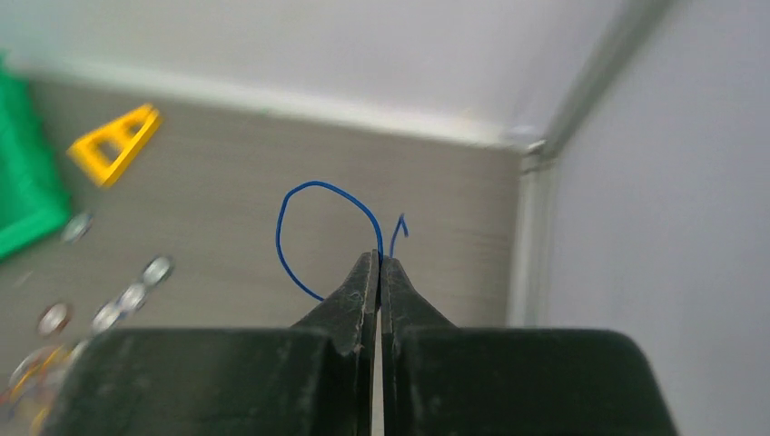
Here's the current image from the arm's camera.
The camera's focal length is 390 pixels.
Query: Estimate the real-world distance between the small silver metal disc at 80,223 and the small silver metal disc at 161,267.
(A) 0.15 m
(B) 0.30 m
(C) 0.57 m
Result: (A) 0.15 m
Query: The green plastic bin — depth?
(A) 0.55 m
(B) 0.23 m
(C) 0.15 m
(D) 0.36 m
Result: (A) 0.55 m
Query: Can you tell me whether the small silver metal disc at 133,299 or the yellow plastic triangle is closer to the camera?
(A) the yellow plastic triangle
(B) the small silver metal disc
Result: (B) the small silver metal disc
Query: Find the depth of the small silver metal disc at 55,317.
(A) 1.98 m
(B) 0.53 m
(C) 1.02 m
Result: (B) 0.53 m
